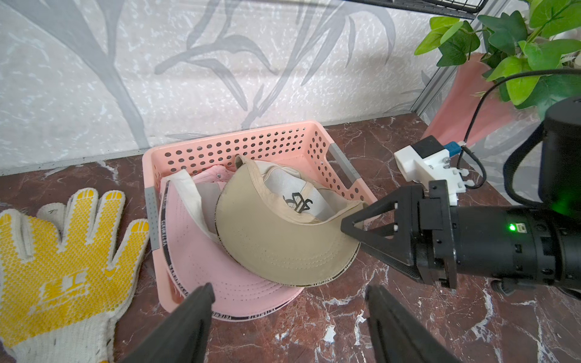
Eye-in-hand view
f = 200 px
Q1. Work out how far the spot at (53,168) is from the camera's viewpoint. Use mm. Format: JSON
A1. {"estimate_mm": 331}

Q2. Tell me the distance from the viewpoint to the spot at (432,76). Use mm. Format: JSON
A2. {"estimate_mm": 641}

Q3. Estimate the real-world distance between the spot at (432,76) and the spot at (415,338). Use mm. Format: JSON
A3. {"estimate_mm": 794}

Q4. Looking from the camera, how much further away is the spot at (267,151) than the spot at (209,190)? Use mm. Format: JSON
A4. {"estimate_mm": 117}

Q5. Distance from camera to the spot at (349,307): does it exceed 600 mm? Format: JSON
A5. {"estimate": false}

